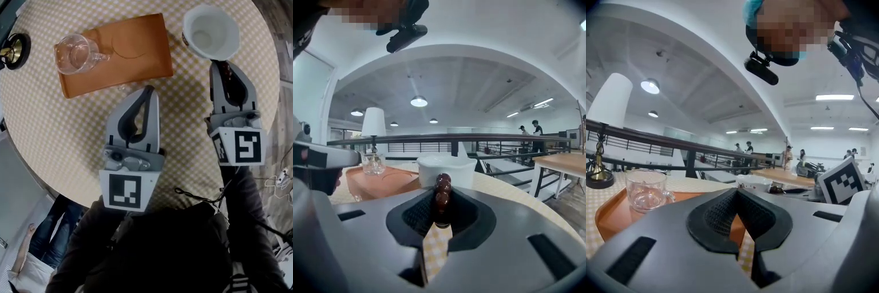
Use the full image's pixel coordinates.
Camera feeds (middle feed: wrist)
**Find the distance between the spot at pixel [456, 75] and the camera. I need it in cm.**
273.7 centimeters, roughly.

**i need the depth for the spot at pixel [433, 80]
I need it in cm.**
Maybe 303.4 centimeters.

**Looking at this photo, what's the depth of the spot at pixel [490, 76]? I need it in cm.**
Depth: 247.8 centimeters.

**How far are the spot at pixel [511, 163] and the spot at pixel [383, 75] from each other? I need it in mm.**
~6194 millimeters

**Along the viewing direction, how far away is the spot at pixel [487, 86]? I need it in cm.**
Estimated at 313.3 centimeters.

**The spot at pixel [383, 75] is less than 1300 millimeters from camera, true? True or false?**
False.

